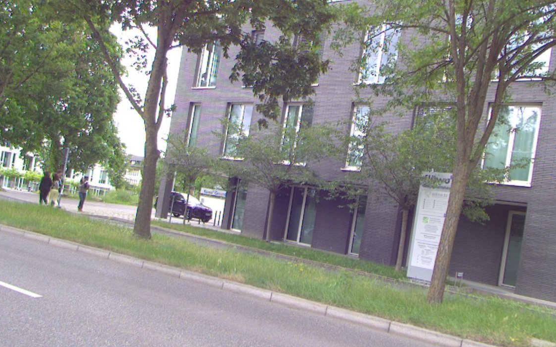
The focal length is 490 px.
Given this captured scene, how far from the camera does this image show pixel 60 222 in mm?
14113

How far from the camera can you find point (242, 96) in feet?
78.8

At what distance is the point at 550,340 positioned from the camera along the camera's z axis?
7.06 meters

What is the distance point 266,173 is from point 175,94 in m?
12.0

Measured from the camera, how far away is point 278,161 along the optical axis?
18.1 metres

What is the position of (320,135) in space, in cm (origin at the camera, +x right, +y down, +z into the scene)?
(154, -132, 1795)

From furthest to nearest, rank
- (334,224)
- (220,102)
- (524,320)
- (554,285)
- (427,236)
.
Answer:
1. (220,102)
2. (334,224)
3. (554,285)
4. (427,236)
5. (524,320)

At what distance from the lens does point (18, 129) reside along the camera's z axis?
31.3 meters

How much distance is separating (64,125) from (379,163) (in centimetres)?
2612

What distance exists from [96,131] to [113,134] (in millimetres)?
2455

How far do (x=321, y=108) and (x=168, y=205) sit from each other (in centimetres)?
1045

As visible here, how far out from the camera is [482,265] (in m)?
17.6

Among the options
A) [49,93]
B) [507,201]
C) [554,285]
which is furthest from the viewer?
[49,93]

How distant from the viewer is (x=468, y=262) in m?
17.9

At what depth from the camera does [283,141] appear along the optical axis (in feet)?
60.6

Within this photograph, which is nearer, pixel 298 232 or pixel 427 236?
pixel 427 236

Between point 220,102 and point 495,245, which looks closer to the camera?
point 495,245

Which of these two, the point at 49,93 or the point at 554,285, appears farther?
the point at 49,93

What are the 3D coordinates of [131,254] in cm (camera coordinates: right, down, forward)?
(-299, 161, 991)

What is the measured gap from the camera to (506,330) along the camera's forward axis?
685 cm

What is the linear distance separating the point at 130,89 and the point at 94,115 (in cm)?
2510

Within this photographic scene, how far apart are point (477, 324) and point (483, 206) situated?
8.38 meters

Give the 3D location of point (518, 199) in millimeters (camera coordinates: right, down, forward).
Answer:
(7944, 816, 16008)
